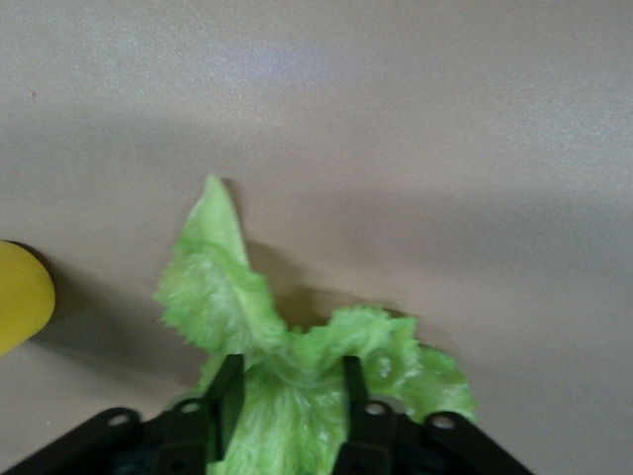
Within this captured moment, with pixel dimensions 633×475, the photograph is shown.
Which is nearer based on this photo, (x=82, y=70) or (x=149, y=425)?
(x=149, y=425)

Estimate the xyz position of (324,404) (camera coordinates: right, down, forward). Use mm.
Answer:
(2, 63, 146)

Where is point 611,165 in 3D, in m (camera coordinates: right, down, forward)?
(0.111, -0.028, 0.144)

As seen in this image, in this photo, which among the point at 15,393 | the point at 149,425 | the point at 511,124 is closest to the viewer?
the point at 149,425

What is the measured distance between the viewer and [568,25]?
0.440 ft

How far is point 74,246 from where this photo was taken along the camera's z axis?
0.559ft

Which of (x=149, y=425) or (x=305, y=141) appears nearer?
(x=149, y=425)

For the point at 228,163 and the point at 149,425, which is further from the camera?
the point at 228,163

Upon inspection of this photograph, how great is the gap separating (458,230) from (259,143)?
8.7 cm

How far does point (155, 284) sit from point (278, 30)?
0.118 m

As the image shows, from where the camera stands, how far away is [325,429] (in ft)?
0.476

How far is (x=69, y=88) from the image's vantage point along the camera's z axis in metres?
0.154

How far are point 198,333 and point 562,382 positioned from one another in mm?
158

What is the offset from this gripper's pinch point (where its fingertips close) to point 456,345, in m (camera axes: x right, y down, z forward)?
(0.071, -0.013, 0.003)

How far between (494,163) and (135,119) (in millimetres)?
144

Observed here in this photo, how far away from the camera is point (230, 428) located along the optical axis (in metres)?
0.139

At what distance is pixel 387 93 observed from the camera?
0.473 feet

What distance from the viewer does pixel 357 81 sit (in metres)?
0.144

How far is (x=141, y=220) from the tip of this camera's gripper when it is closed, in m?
0.094

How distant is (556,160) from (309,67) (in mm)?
101

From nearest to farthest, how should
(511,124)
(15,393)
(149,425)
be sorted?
(149,425) < (511,124) < (15,393)

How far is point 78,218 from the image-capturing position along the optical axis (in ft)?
0.548

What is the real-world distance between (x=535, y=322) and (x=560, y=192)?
5.5 cm

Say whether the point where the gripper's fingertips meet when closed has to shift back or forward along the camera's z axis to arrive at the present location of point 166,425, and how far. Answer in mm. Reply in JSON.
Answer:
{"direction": "back", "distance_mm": 55}

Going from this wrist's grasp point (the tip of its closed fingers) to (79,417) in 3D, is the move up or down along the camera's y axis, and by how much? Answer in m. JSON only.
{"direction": "down", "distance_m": 0.031}

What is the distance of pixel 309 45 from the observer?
143 millimetres

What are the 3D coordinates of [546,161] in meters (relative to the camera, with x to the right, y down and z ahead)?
(0.087, -0.030, 0.145)
